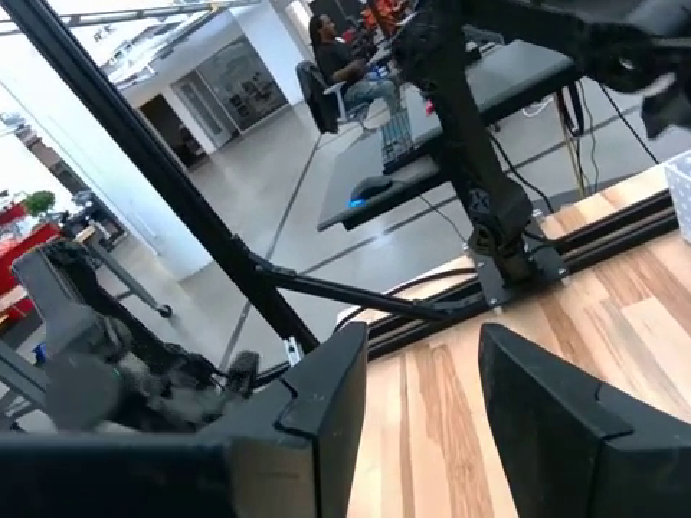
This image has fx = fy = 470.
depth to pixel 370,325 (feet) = 2.7
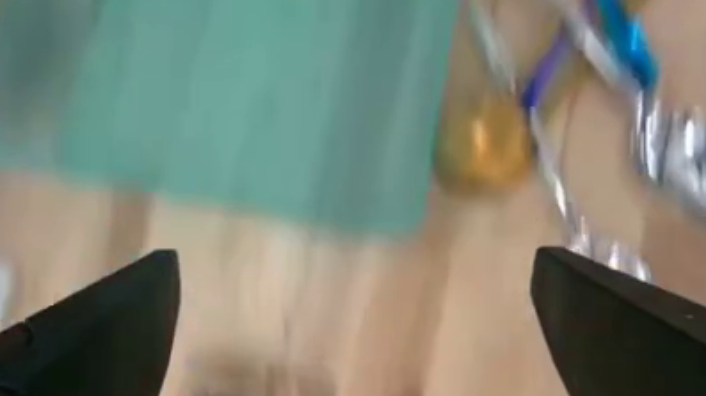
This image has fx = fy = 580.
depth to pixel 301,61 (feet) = 1.1
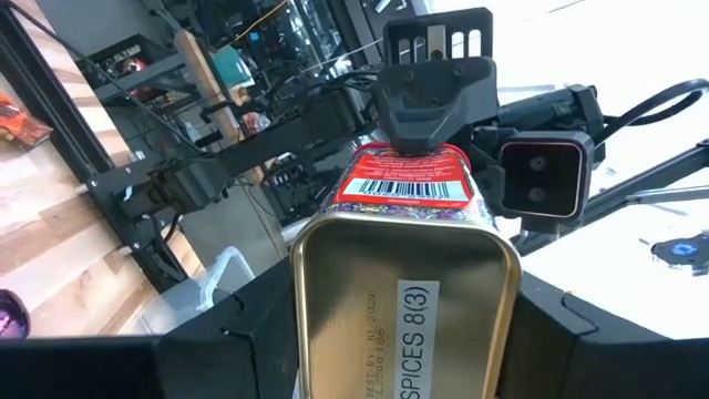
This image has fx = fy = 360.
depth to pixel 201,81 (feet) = 5.6
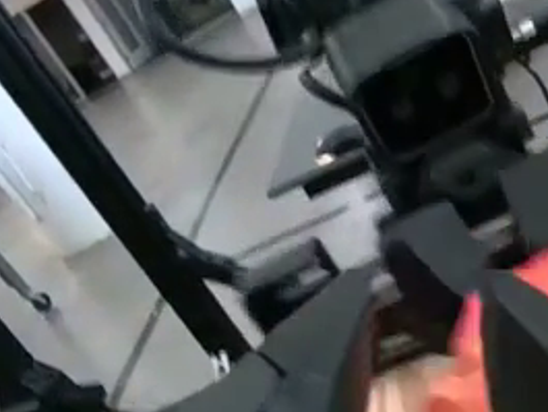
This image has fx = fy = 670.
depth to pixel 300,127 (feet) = 4.9
